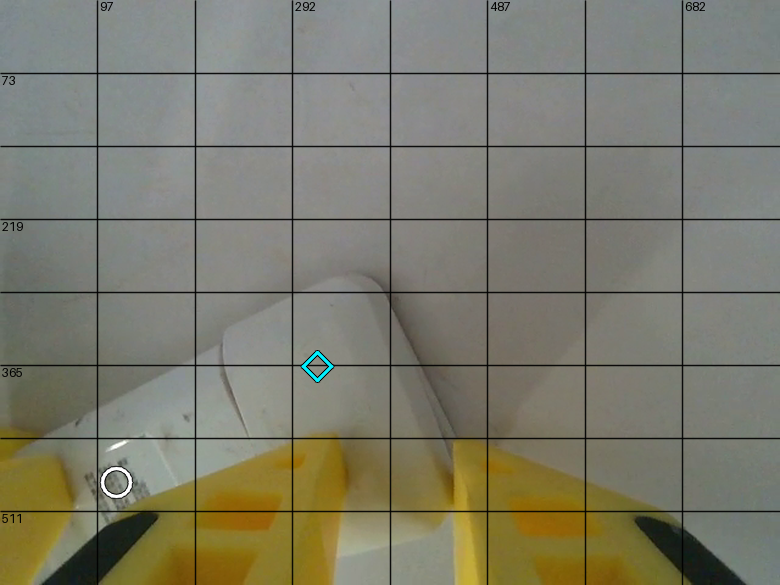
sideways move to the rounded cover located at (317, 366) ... 15mm to the left
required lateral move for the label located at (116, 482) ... left
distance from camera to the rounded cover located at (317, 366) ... 95mm
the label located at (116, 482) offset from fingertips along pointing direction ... 12mm
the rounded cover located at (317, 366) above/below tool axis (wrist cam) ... 17mm up
